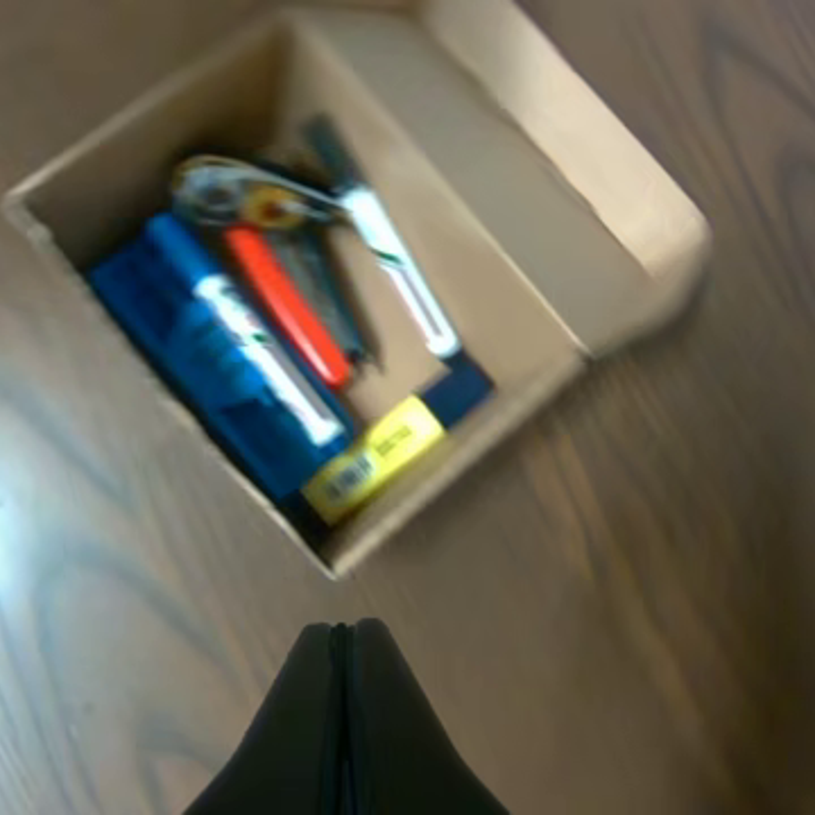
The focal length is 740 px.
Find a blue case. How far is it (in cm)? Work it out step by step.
Location: (143, 279)
Endpoints: (124, 247), (316, 467)
Size in pixels = √((316 - 124)² + (467 - 247)²) = 292 px
Physical size ≈ 14.3 cm
Depth = focal length × physical size / size in pixels = 740 × 14.3 / 292 = 36.2 cm
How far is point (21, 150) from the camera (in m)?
0.382
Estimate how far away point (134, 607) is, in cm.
35.5
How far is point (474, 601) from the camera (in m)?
0.375
